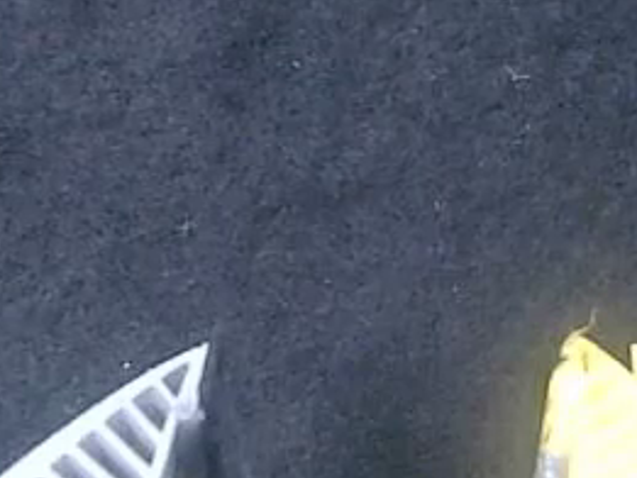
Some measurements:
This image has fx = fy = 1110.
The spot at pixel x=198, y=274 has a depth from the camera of 6.9 inches.
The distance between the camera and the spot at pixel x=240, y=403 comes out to 6.7 inches.
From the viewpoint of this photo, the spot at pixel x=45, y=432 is 6.6 inches away.
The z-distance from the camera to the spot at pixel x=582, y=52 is 7.5 inches.
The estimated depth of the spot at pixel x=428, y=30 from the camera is 7.4 inches.
